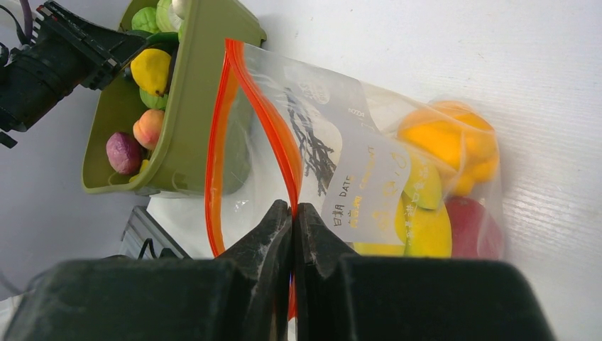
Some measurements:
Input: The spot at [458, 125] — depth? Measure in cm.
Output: In this image, the depth of the spot at [458, 125] is roughly 26.0cm.
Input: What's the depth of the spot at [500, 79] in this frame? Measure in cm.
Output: The distance from the camera to the spot at [500, 79] comes out to 30.6cm.
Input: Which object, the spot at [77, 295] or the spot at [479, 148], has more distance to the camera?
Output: Measured from the camera, the farther of the spot at [77, 295] and the spot at [479, 148] is the spot at [479, 148].
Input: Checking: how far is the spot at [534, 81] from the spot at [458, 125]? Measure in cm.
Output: In the real scene, the spot at [534, 81] and the spot at [458, 125] are separated by 10.1cm, point to point.
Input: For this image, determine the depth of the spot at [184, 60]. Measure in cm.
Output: Relative to the camera, the spot at [184, 60] sits at a depth of 39.9cm.
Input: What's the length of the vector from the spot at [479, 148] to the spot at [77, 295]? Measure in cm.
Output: As the crow flies, the spot at [479, 148] to the spot at [77, 295] is 27.9cm.
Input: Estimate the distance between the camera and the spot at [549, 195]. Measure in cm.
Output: The depth of the spot at [549, 195] is 26.0cm.
